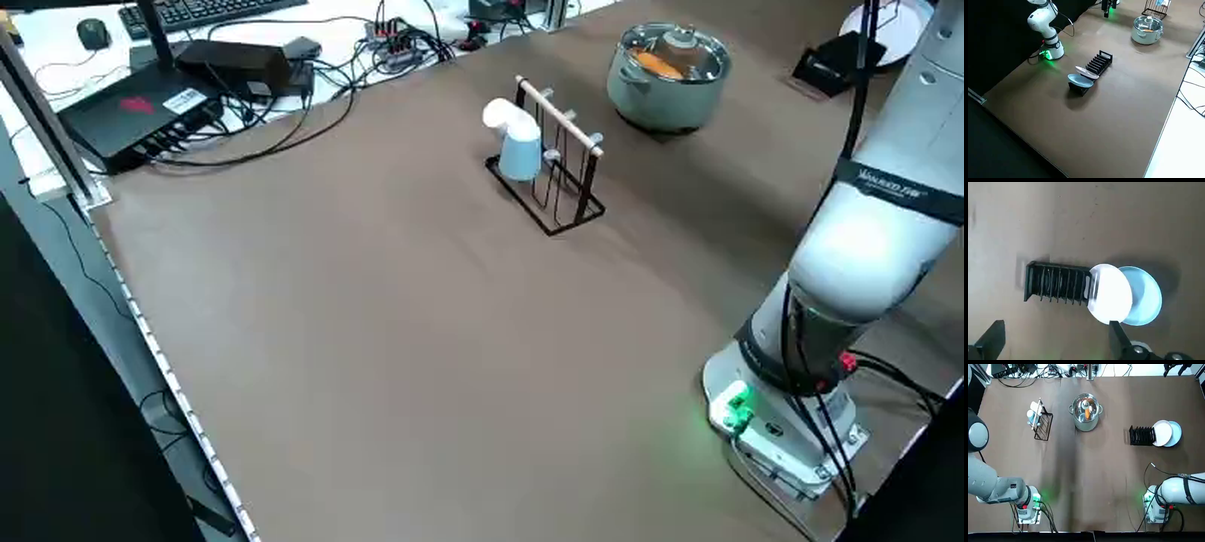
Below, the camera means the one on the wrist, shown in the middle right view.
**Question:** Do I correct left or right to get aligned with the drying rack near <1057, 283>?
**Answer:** Left.

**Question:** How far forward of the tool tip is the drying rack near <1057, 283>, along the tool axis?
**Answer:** 17 inches.

